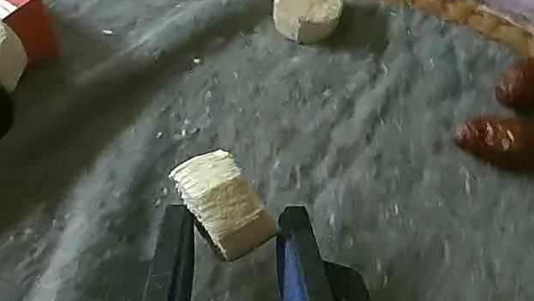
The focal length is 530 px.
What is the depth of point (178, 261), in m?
0.097
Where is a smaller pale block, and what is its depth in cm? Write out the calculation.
Pixel: (225, 206)
Endpoints: (193, 156), (255, 249)
Size in the image = √((255 - 193)² + (249 - 156)²) = 112 px
True size ≈ 2.5 cm
Depth = focal length · true size / size in the image = 530 · 2.5 / 112 = 11.8 cm
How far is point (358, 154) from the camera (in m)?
0.182
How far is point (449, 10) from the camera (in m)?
0.216
